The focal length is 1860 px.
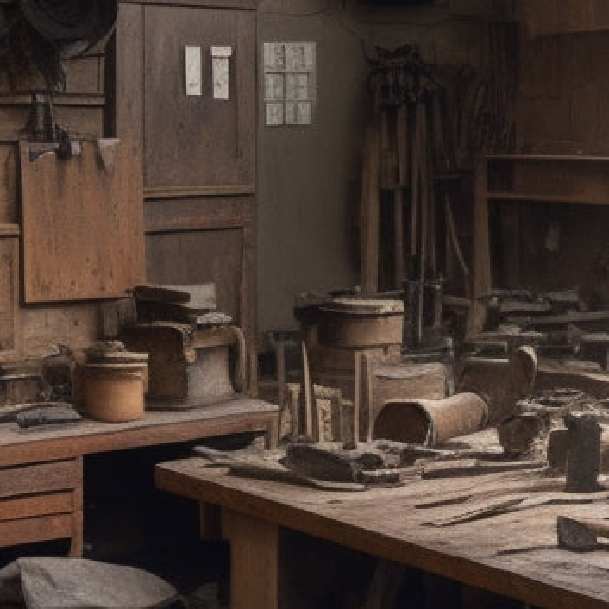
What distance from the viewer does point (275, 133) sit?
7.69 m

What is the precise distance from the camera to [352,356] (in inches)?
263

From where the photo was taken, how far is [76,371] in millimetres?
6459

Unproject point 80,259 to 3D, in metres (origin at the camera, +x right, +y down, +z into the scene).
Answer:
(-0.79, -0.16, 6.66)

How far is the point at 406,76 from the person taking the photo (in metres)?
7.84

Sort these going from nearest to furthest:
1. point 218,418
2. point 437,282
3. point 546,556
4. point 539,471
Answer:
point 546,556, point 539,471, point 218,418, point 437,282

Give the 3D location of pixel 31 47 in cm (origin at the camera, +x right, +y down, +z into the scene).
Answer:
(-93, -88, 650)

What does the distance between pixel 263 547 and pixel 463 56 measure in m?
3.51

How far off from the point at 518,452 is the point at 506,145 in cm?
285

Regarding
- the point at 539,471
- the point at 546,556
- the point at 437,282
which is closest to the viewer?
the point at 546,556

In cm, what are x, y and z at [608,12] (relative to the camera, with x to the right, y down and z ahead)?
(121, -116, 737)

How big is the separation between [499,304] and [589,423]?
239 cm

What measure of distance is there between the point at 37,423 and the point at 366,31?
2.53m

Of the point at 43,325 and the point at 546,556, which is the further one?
the point at 43,325

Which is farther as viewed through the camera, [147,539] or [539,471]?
[147,539]

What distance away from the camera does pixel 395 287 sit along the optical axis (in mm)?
7936

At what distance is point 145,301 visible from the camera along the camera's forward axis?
6.72 meters

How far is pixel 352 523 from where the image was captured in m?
4.72

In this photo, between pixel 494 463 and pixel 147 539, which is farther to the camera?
pixel 147 539

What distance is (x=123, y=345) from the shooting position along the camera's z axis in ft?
21.4

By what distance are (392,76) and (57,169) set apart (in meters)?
1.80

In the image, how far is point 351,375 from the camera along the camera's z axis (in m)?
6.70

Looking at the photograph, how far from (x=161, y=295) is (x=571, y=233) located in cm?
215
